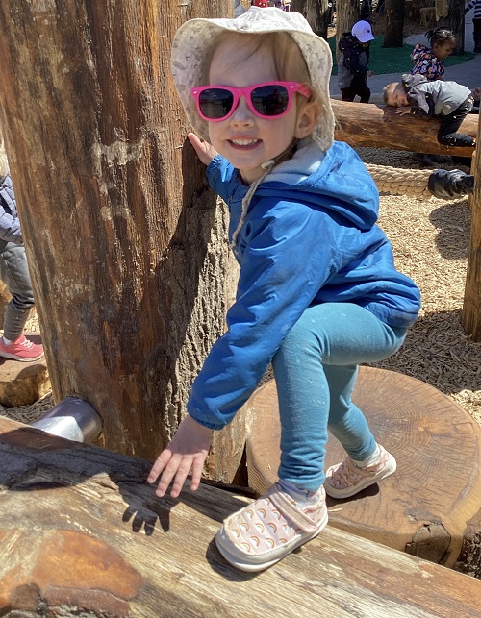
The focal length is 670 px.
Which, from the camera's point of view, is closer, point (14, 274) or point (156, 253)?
point (156, 253)

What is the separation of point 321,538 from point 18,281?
8.69 ft

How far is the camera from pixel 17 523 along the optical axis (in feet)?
3.82

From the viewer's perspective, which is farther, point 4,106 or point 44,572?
point 4,106

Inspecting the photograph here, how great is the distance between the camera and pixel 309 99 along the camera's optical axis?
1.36 meters

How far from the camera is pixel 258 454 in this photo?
199 centimetres

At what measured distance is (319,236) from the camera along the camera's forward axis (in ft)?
4.23

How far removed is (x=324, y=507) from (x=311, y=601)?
28 centimetres

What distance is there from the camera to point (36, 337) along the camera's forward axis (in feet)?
12.8

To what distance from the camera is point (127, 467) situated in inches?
52.1

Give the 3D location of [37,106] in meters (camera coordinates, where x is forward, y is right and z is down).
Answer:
(1.34, -0.40, -0.40)

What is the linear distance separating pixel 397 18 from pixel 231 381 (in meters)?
15.2

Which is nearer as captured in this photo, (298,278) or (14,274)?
(298,278)

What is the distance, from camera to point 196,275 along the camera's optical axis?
1.61 meters

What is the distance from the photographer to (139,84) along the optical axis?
51.8 inches

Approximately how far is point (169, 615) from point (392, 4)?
16.1 metres

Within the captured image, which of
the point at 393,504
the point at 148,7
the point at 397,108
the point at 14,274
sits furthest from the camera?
the point at 397,108

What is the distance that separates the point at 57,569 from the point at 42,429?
481 millimetres

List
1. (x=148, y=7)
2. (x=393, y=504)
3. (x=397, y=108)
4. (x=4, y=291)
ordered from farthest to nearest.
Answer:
(x=397, y=108) > (x=4, y=291) > (x=393, y=504) > (x=148, y=7)

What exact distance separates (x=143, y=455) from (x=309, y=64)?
102cm

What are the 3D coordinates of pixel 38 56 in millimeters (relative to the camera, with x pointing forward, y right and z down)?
(1295, -388, -487)

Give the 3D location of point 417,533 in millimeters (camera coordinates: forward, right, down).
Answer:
(1709, 451, 572)

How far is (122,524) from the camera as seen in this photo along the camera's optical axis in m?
1.17
